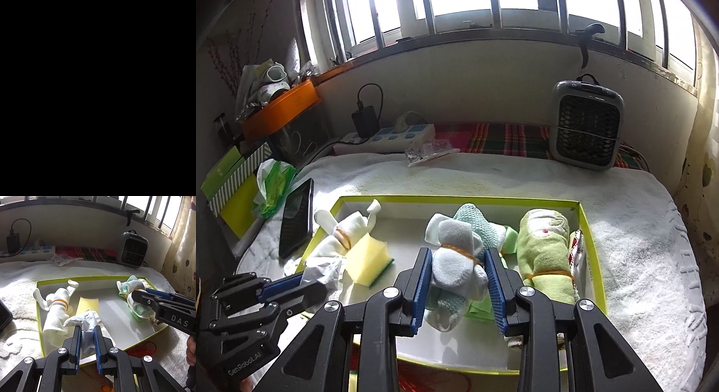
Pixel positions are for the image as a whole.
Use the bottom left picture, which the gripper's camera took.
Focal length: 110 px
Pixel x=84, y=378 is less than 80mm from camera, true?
no
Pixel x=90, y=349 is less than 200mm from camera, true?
yes
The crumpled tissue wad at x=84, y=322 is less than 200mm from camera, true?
yes
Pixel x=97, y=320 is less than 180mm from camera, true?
yes
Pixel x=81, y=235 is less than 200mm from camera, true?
no
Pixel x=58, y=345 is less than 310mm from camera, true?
yes
